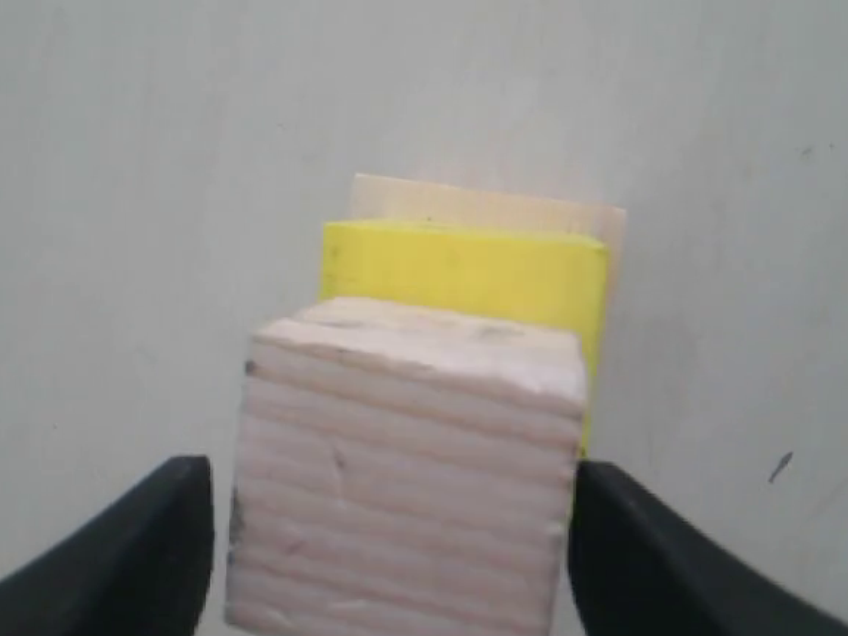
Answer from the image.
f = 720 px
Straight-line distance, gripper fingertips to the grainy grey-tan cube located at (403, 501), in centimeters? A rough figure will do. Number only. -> 2
